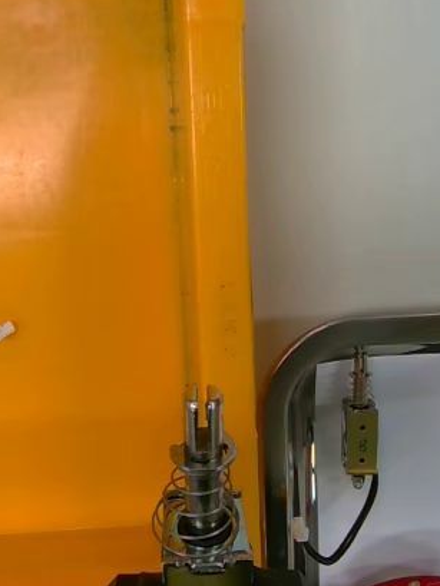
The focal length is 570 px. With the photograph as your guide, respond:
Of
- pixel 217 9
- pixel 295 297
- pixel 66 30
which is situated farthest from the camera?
pixel 295 297

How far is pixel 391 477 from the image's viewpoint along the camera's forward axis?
0.840 feet

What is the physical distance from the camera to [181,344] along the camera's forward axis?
0.238 m

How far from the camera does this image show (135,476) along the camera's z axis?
0.248m

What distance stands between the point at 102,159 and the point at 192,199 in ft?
0.243

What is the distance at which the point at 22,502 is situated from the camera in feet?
0.808

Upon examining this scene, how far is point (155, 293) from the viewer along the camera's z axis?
233 millimetres

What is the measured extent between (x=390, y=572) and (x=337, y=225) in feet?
0.555

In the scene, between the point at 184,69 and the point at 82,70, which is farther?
the point at 82,70

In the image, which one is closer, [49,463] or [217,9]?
[217,9]

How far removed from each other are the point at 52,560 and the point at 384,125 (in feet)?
0.744

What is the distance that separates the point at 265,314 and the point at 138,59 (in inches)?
4.40

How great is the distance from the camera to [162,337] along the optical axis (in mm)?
237

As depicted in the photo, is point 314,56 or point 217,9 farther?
point 314,56

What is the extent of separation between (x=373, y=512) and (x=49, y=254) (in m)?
0.186

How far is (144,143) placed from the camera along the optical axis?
0.222 meters

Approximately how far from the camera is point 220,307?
0.169 m

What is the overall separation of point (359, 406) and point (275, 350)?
4.3 centimetres

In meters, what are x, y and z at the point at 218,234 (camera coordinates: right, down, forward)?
(0.000, -0.017, 0.166)

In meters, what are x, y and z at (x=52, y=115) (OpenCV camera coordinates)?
(-0.064, -0.068, 0.218)

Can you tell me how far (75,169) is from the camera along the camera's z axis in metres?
0.222

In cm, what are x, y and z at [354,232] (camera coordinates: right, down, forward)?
(5.6, -2.5, 23.6)

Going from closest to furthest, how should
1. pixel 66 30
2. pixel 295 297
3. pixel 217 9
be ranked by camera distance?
pixel 217 9 → pixel 66 30 → pixel 295 297
